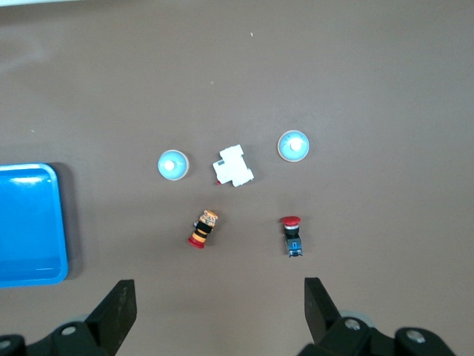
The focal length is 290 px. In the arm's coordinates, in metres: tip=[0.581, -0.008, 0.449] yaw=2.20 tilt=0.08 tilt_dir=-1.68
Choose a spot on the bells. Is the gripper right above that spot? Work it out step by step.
Bells: at (172, 164)
Where the gripper would land: (244, 193)
Gap right in the image ≈ -0.141 m
Gap up in the image ≈ 0.067 m
Image right, in the arm's axes = (cos(yaw), sin(yaw)) = (cos(2.20), sin(2.20)) = (-0.589, 0.808)
Image up, in the arm's axes = (-sin(yaw), cos(yaw)) = (-0.808, -0.589)
Move = gap right * image right + gap up * image up = -0.141 * (-0.589, 0.808) + 0.067 * (-0.808, -0.589) = (0.029, -0.153) m
Target = tip + move = (0.581, -0.008) + (0.029, -0.153) = (0.610, -0.161) m
Length of the move = sqrt(0.029^2 + (-0.153)^2) = 0.156 m
Lined up (within 0.02 m)? 0.156 >= 0.02, so no
